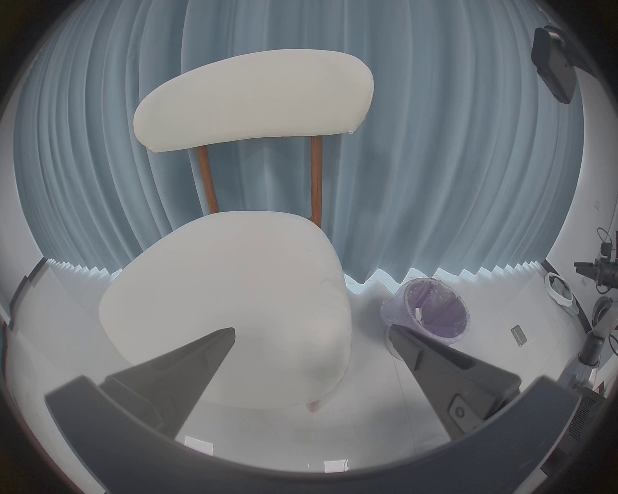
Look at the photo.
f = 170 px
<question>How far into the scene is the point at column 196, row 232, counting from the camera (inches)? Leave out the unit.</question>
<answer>12.7</answer>
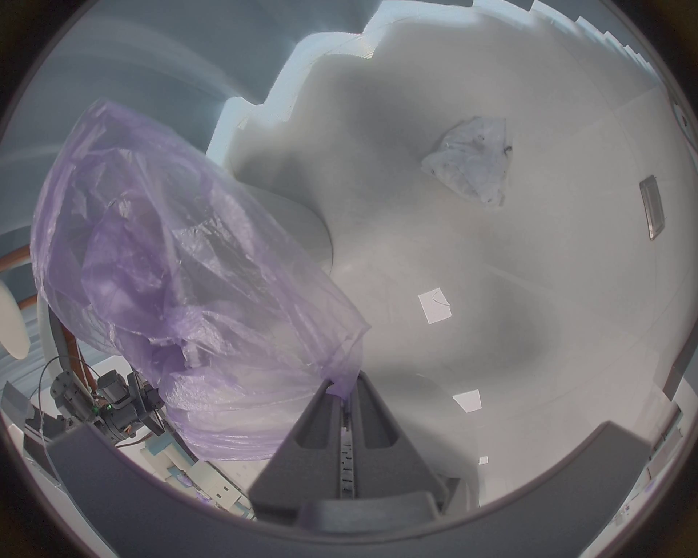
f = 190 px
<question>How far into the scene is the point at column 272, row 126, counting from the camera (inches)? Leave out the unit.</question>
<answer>11.5</answer>
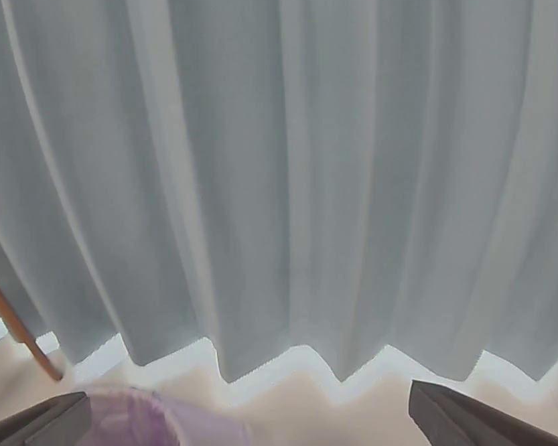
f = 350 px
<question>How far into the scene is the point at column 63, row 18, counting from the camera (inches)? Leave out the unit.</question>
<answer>14.0</answer>
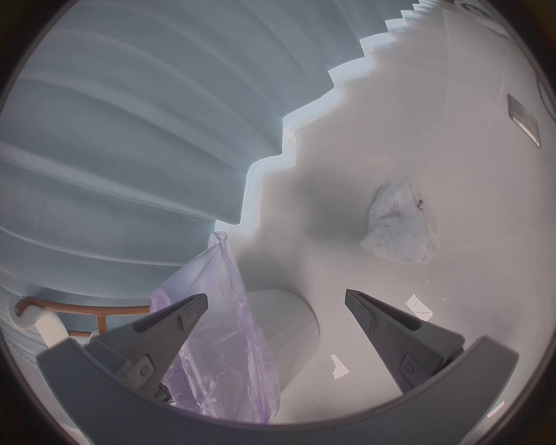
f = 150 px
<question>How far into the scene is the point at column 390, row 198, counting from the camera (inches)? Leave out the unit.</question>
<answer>7.3</answer>
